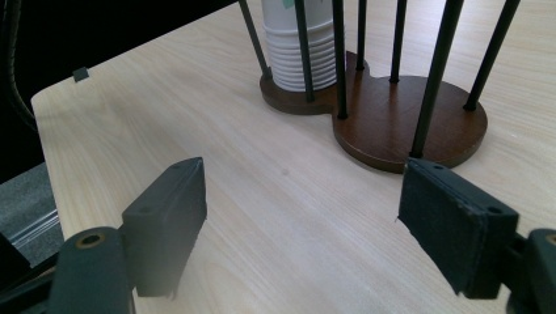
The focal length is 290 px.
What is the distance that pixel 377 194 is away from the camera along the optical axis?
7.17 inches

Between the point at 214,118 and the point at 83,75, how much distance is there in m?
0.281

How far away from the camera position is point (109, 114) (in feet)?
1.063

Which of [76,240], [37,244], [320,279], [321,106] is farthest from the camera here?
[37,244]

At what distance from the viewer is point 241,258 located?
16.9 centimetres

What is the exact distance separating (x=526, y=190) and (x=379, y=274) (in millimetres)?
103

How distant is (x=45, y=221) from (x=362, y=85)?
137.2cm

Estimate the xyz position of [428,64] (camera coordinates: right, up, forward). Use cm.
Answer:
(14.6, 8.9, 27.5)

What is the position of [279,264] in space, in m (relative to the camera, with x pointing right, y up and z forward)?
(0.002, -0.062, 0.161)

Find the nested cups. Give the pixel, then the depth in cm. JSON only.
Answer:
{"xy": [294, 45], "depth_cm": 22.6}

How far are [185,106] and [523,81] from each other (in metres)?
0.309

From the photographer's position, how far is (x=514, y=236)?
0.065m

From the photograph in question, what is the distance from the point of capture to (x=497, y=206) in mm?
67

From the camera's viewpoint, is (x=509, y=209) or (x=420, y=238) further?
(x=420, y=238)

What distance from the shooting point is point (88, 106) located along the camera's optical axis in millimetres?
348

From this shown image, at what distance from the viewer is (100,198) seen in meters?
0.228

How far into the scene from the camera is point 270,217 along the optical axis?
0.608ft

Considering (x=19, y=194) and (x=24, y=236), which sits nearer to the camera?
(x=24, y=236)
